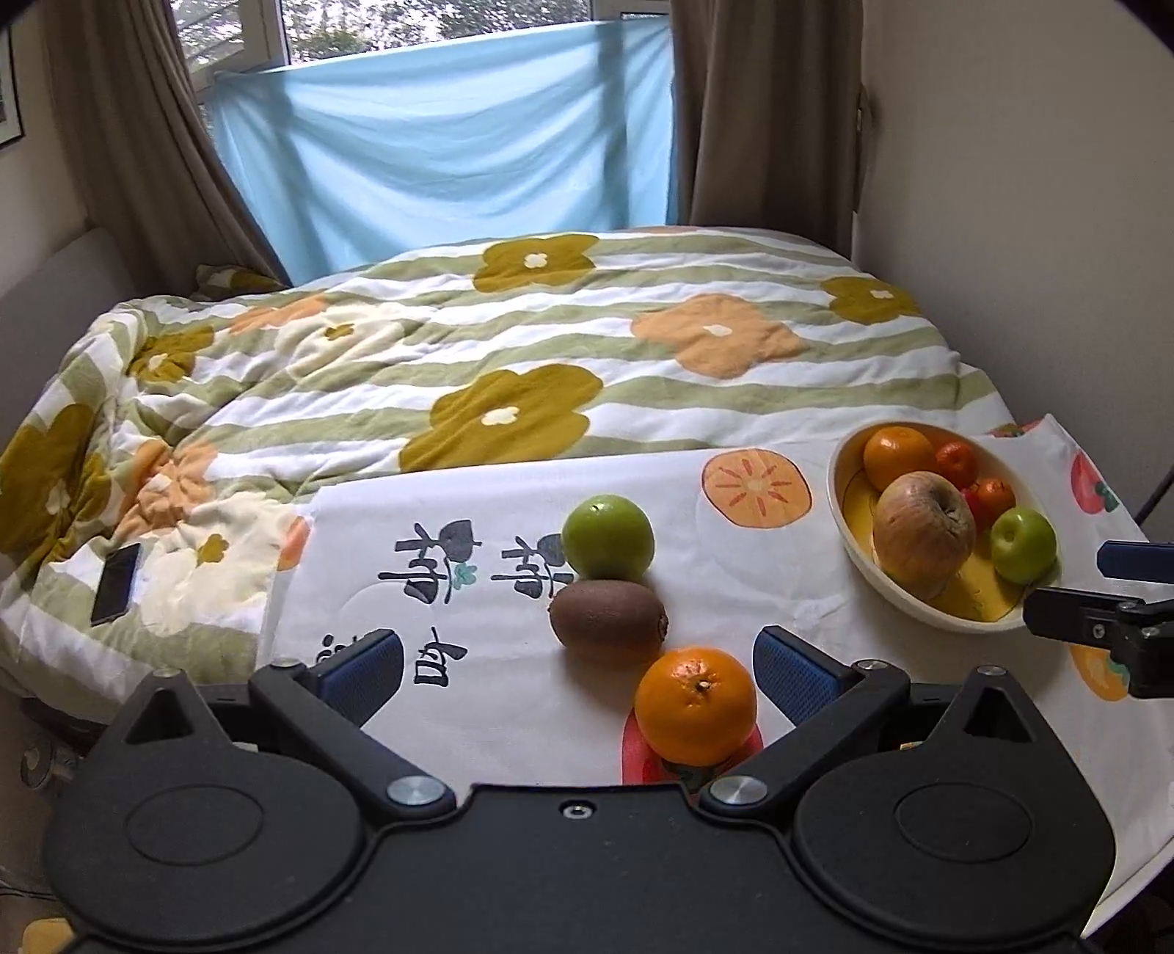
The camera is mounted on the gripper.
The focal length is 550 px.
- Counting items across the picture from one side, which side, right or left, should you count from for the dark phone to be counted before the loose orange at 695,703?
- Left
- On which side should I place a label so it stays clear of the dark phone, left or right?
- Right
- If the dark phone is ranked as less distant from the camera than the brown kiwi, is that ranking wrong or correct?
- Wrong
- Would the dark phone need a longer hook than the green apple to pull it in to the camera?
- Yes
- Suppose the image is a map with north at the bottom. Is the green apple north of the loose orange at 695,703?
- No
